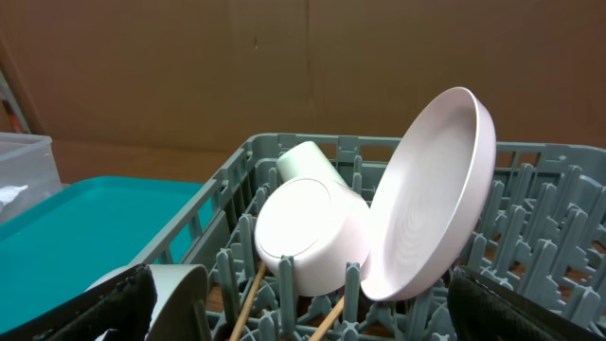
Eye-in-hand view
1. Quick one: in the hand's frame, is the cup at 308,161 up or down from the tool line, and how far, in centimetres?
7.0 down
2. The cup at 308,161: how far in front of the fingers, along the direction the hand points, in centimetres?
26.0
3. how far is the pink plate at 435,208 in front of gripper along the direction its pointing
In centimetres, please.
14.6
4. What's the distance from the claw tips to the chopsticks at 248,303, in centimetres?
21.6
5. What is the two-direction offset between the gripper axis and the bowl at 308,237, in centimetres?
0.6 to the right / 8.6 down
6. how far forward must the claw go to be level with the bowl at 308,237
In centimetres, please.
13.6
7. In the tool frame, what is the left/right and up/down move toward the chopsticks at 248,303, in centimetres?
4.9 to the left / 16.1 down
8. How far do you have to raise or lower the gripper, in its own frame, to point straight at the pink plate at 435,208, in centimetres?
6.4 down
